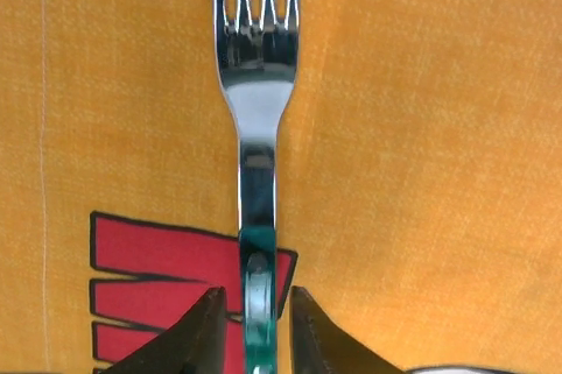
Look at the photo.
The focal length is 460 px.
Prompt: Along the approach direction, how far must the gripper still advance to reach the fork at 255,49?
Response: Approx. 4 cm.

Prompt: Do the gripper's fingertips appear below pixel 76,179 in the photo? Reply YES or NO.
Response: YES.

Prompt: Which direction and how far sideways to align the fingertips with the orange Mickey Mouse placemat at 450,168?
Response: I'd say 6 cm to the right.

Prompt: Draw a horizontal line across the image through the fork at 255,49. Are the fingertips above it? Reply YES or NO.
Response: NO.

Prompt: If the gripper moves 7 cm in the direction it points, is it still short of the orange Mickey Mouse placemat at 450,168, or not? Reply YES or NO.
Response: NO

